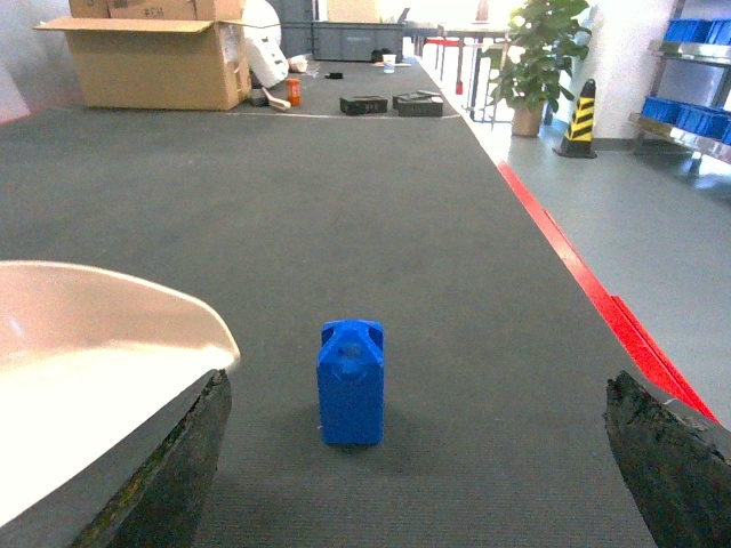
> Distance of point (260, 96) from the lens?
148.1 cm
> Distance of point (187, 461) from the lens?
7.9 cm
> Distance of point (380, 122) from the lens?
129.1 cm
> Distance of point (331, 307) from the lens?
49.8 cm
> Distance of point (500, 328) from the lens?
47.2 cm
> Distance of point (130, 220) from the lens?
69.6 cm
